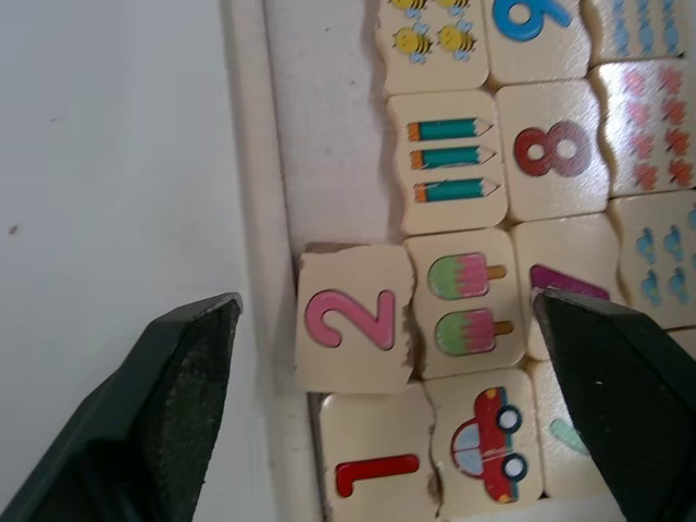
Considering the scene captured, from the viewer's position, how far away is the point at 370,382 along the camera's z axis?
105 millimetres

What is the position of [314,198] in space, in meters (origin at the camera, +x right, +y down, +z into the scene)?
(-0.009, -0.016, 0.110)

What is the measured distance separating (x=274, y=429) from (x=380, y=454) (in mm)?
27

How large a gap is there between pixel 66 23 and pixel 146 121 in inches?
1.26

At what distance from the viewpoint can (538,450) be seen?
0.109m

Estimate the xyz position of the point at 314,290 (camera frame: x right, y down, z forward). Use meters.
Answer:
(-0.008, 0.007, 0.106)

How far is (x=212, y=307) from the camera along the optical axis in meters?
0.086

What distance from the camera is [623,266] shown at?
0.111 meters

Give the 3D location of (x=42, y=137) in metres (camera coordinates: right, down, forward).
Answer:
(-0.077, -0.031, 0.107)

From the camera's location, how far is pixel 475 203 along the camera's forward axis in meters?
0.109

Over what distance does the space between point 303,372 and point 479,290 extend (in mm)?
48

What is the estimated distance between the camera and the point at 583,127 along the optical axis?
111 mm

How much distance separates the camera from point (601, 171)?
0.366 feet

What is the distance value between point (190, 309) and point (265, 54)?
68mm

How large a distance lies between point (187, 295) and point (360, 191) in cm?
5.1

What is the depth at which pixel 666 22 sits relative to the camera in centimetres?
11.5

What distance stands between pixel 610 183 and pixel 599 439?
0.068 metres

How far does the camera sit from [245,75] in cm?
11.0
